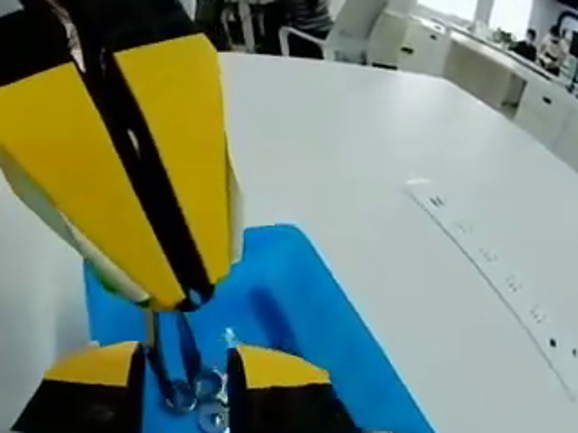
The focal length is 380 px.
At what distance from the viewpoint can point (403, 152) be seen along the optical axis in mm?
485

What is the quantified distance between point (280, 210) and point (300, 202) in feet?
0.077

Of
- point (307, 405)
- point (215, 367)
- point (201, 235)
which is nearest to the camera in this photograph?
point (201, 235)

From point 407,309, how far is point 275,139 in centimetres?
24.0

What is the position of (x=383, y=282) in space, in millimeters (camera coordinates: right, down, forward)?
(74, 50, 285)

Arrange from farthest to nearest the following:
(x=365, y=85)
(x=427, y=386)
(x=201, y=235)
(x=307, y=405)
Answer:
(x=365, y=85) → (x=427, y=386) → (x=307, y=405) → (x=201, y=235)

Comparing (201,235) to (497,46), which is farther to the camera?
(497,46)

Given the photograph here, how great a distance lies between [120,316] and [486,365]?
25.2cm

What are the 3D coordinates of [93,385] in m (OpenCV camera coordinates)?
(-0.043, 0.042, 0.076)

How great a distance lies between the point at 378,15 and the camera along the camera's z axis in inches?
75.81

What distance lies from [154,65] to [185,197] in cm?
2.7

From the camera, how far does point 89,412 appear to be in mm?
66

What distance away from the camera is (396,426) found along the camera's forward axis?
0.151 m

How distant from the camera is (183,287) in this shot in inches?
2.40

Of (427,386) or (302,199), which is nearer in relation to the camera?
(427,386)

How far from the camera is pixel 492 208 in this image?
426 mm

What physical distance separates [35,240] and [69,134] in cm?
21.7

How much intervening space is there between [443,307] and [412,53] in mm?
3321

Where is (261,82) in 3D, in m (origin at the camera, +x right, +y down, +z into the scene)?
(-0.038, -0.208, 0.568)

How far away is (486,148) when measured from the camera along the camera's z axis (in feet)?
1.956

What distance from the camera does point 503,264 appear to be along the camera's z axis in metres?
0.342

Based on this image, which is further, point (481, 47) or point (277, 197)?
point (481, 47)

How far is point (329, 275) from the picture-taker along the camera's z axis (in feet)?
0.653
